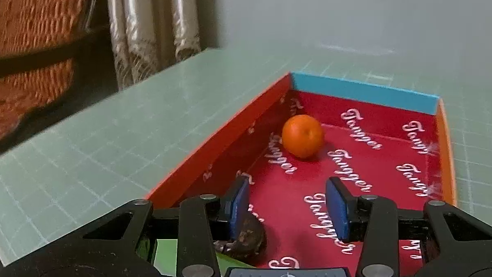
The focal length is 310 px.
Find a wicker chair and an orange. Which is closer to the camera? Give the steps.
Wicker chair: at (37, 31), depth ≈ 77.2 cm
Orange: at (302, 135), depth ≈ 27.0 cm
Comparison: 27.0 < 77.2
Closer to the camera: orange
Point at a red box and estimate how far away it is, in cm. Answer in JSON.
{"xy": [446, 154], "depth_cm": 20.3}
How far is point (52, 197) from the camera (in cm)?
21.4
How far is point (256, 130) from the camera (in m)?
0.277
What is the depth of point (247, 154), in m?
0.265
